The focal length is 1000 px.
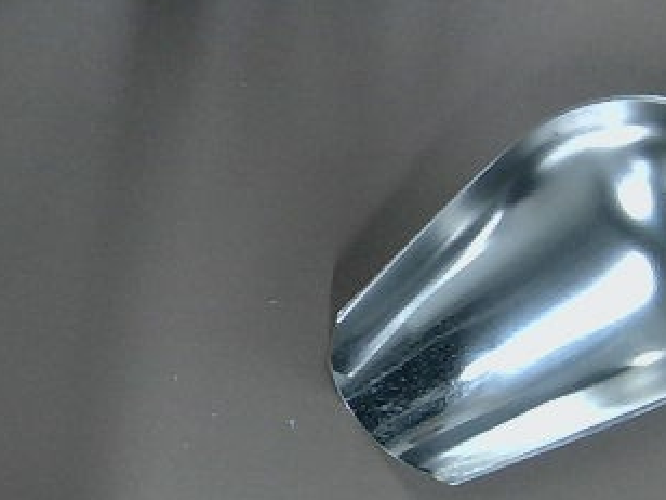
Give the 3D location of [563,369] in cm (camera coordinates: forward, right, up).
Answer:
(34.3, 7.6, -4.0)

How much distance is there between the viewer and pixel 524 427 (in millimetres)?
344

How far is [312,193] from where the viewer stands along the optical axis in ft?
1.179

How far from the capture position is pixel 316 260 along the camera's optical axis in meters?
0.358

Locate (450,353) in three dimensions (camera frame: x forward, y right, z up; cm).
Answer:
(34.4, 3.9, -3.5)

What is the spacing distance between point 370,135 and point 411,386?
0.090m

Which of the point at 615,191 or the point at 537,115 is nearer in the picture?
the point at 615,191

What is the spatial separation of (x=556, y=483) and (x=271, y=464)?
0.333 ft

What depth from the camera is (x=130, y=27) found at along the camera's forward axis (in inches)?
13.96

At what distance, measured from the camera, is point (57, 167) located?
348 millimetres

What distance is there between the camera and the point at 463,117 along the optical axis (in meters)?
0.368

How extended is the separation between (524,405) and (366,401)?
0.171 feet

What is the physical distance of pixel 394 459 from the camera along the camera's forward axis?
0.357 meters

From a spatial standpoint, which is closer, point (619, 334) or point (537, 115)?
point (619, 334)

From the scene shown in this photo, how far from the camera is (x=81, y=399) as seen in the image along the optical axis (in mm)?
344

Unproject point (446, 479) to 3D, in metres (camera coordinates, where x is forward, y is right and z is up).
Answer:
(0.348, 0.039, -0.079)

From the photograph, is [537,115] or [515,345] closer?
[515,345]

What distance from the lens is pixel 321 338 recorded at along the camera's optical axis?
357 mm

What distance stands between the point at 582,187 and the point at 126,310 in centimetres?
16.0

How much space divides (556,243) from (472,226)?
0.094 ft

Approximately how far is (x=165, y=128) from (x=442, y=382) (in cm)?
13.1
